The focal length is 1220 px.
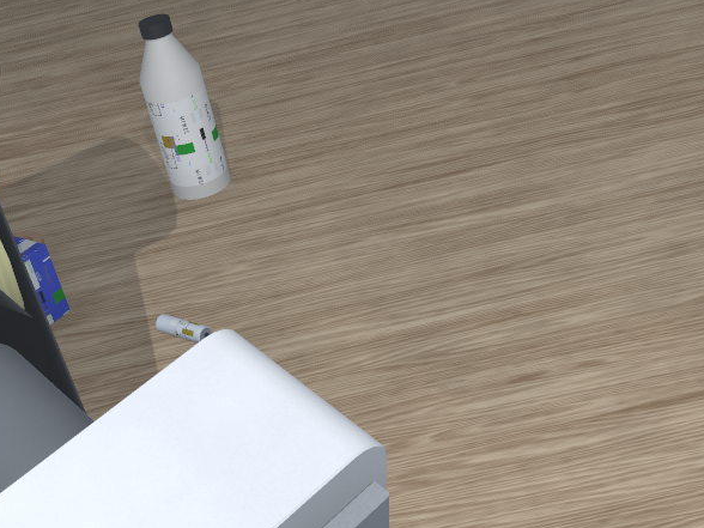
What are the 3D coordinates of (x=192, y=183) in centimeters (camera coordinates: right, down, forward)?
(-15.6, -7.8, 118.6)

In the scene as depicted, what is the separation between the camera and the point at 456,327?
0.93m

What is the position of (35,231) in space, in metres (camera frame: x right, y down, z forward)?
(-0.303, -0.031, 1.163)

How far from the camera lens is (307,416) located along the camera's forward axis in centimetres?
30.5

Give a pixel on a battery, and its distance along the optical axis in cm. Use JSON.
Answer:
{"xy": [182, 328], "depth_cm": 98.0}

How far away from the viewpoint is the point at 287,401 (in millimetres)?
308

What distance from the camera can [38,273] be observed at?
3.370ft

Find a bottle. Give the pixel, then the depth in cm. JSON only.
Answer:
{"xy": [181, 113], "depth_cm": 114.7}

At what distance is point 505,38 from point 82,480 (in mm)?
1153

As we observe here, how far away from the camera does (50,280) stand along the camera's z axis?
40.90 inches

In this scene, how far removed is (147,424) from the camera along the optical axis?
304 mm

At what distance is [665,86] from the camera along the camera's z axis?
3.938 feet

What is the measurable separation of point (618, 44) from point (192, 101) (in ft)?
1.53

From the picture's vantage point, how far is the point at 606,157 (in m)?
1.10

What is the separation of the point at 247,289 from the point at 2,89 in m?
0.69
